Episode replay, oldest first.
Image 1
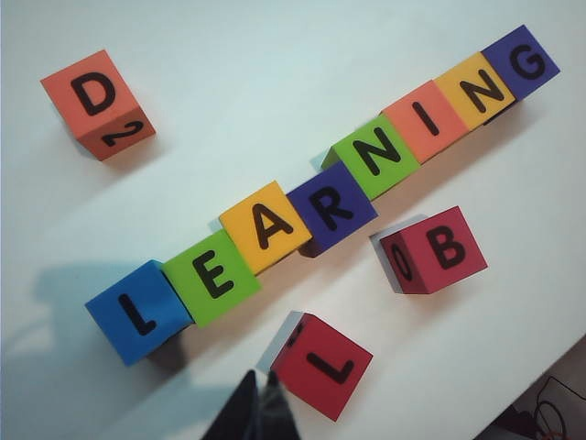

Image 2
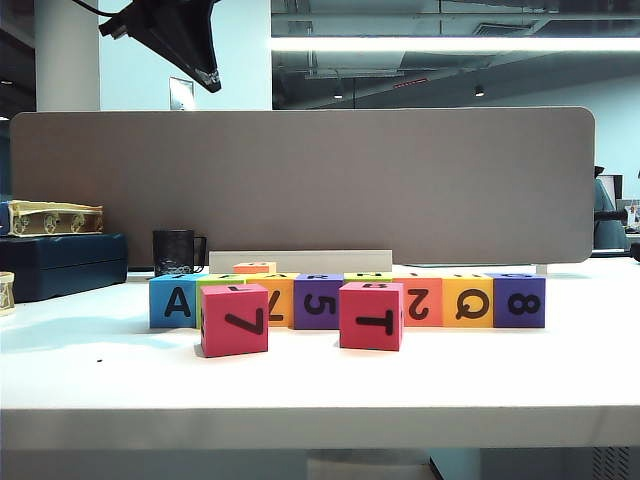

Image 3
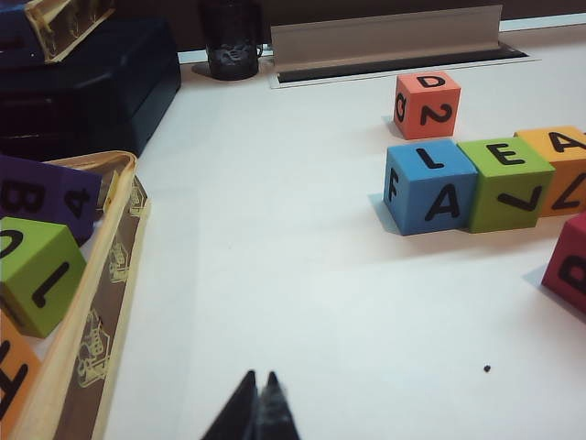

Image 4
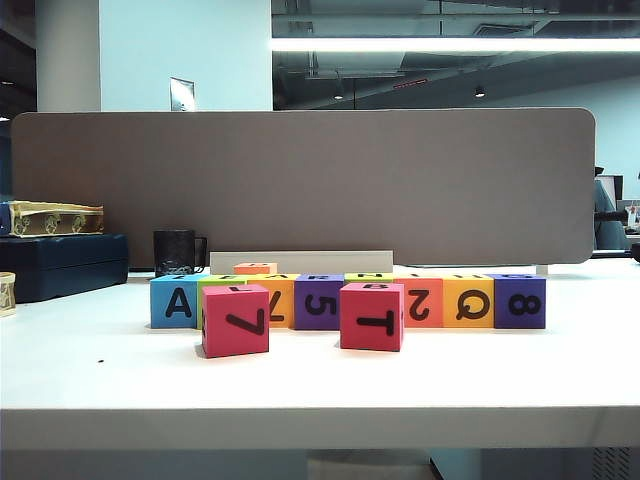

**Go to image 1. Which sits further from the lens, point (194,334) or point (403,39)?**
point (403,39)

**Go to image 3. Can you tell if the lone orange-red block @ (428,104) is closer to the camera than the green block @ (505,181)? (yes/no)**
no

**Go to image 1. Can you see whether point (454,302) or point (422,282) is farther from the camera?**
point (454,302)

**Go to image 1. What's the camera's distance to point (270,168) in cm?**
35.4cm

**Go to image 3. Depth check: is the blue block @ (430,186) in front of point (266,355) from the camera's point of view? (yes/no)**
no

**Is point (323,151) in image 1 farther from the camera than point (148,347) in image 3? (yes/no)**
yes

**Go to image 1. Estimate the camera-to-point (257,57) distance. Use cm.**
37.1cm

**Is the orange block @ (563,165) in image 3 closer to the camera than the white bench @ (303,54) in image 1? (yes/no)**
yes

